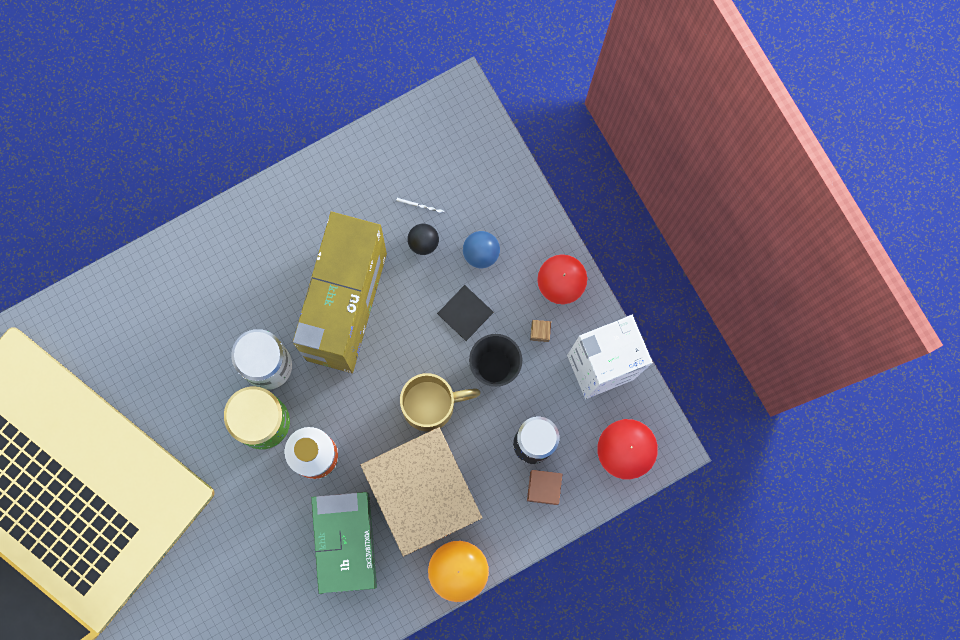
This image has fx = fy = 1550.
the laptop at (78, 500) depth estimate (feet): 6.7
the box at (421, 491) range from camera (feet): 6.5
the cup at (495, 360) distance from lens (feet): 6.9
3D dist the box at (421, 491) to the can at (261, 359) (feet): 0.9
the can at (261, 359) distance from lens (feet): 6.5
